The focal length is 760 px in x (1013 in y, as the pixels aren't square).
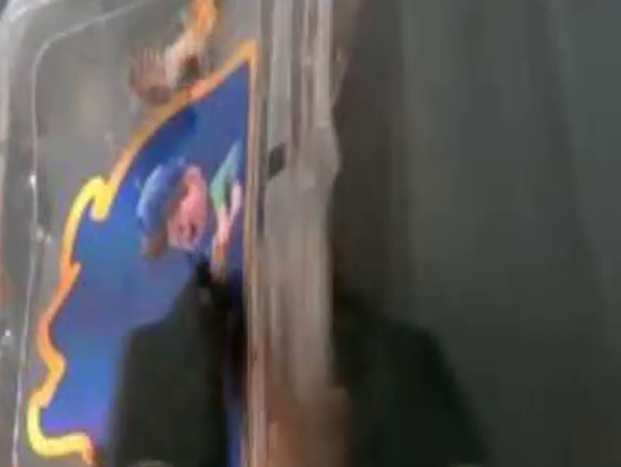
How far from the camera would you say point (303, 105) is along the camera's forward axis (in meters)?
0.126

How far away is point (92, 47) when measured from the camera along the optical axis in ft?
0.547

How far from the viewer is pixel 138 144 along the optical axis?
5.93 inches

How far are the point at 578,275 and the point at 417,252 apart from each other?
2.7 cm

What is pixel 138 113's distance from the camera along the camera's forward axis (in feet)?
0.503

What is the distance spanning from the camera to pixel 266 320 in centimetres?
11.8

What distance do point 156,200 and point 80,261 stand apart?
0.90 inches

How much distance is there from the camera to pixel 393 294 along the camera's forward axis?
13.6 cm

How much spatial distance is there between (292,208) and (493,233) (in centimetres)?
3.3

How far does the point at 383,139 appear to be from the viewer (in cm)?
14.6

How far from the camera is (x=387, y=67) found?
0.150 metres

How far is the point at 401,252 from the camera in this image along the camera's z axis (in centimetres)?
13.7

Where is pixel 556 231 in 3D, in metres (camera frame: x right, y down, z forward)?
(0.037, 0.000, 0.123)

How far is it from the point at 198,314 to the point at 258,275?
1.2 cm

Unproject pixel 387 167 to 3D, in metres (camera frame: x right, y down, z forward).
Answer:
(0.014, -0.009, 0.144)

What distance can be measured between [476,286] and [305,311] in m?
0.030

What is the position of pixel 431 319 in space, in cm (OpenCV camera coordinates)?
(2.0, 1.1, 13.1)
